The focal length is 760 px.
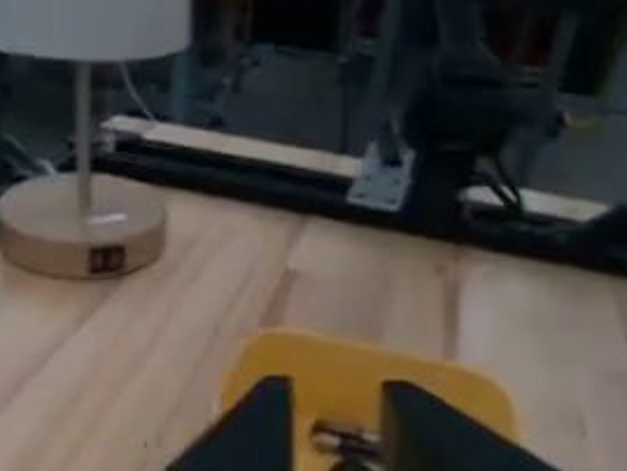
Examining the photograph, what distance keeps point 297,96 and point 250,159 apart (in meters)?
2.74

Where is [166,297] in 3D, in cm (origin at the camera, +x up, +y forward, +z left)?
(-4.7, 56.8, 11.2)

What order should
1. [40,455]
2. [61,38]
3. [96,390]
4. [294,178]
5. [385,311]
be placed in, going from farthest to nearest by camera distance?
1. [294,178]
2. [385,311]
3. [61,38]
4. [96,390]
5. [40,455]

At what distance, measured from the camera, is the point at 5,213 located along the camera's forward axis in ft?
1.93

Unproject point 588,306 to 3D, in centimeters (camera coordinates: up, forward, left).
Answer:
(-6.1, 64.8, -23.0)

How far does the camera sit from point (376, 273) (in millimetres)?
649

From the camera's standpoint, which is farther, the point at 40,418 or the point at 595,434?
the point at 595,434

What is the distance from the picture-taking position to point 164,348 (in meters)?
0.51

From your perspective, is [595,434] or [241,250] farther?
[241,250]

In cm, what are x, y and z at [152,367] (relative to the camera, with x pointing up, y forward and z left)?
(-8.7, 49.0, 10.7)

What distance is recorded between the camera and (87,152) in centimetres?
60.2

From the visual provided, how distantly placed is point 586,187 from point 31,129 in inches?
83.75

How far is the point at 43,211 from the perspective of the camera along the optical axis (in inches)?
23.60

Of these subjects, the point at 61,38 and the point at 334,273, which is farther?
the point at 334,273

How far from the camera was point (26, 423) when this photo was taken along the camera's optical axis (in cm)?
42.4

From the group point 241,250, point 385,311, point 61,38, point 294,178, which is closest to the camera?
point 61,38

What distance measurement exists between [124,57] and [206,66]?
2885mm

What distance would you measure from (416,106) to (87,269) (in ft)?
1.06

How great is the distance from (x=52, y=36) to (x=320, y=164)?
1.304ft

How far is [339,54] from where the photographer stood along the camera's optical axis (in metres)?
3.73

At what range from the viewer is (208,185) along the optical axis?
75.5cm

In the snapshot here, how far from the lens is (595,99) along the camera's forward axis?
3877mm

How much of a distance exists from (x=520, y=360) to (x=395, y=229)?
0.21 m
